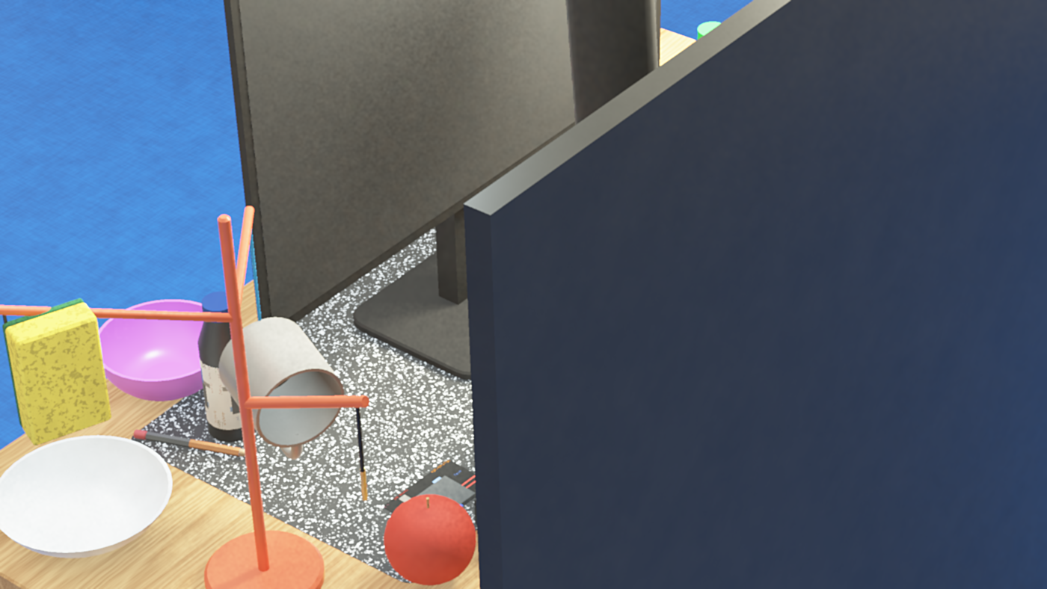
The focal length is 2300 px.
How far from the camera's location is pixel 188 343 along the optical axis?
220.9 cm

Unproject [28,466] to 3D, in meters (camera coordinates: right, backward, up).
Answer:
(-0.439, -2.039, -0.153)

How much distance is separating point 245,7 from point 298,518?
18.29 inches

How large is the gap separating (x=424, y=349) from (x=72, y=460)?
353 mm

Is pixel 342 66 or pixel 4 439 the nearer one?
pixel 342 66

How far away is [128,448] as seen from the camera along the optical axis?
2.054 metres

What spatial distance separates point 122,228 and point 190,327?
5.108ft

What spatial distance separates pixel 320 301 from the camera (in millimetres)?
2057

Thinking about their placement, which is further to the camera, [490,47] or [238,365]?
[490,47]

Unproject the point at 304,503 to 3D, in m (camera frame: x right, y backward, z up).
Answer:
(-0.194, -2.034, -0.185)

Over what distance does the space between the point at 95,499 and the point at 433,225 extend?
0.403m

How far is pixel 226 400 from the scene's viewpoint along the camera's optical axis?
2077 millimetres

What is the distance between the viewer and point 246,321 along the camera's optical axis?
2260 mm

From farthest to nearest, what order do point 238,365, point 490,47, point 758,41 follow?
point 490,47 → point 238,365 → point 758,41

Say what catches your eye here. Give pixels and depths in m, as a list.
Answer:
- monitor (387, 145): 2.053 m
- mug (273, 365): 1.912 m

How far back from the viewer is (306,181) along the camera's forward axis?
6.492 ft

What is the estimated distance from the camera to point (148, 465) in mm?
2042

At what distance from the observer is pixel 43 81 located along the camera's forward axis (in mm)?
4117
